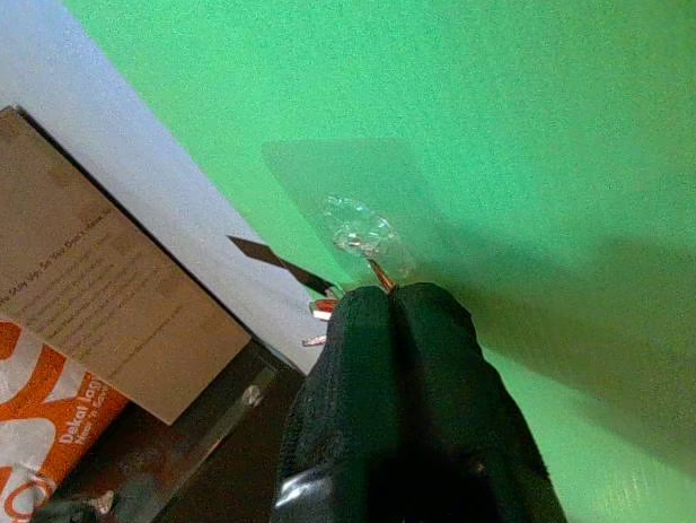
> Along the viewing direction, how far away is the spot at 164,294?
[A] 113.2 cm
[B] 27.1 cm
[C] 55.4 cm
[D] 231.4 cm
[C]
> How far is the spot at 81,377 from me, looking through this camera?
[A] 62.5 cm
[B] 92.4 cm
[A]
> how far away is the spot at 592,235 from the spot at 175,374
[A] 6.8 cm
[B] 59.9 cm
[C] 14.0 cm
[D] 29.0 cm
[B]
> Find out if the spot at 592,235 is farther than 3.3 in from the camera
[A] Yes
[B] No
[B]
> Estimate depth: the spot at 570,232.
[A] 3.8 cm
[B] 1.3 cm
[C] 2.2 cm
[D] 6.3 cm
[D]
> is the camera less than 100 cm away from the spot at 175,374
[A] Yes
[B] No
[A]
